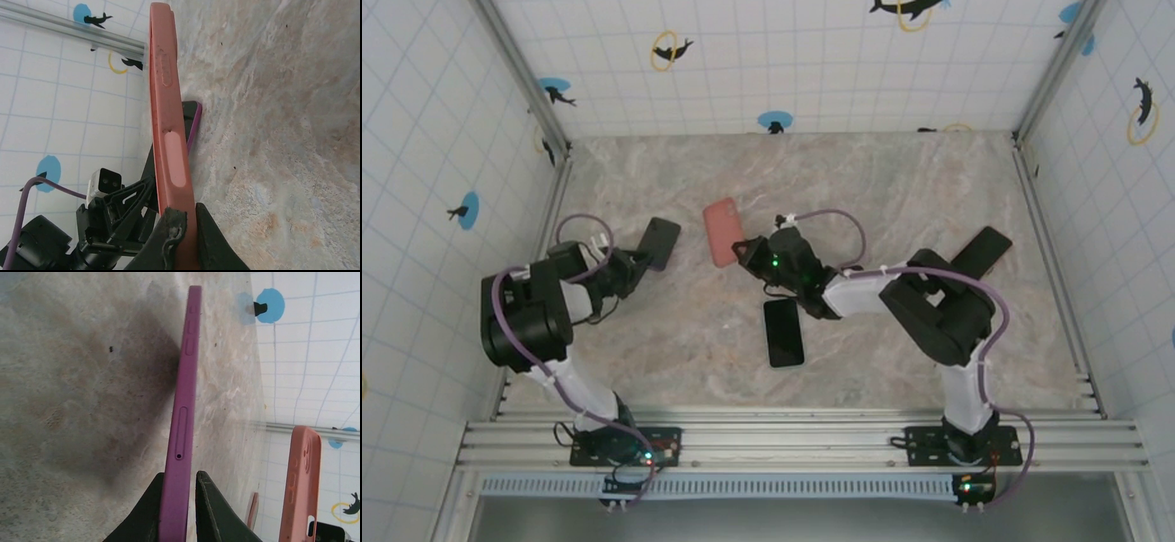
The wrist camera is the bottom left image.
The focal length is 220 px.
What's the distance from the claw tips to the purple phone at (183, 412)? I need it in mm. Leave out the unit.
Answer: 34
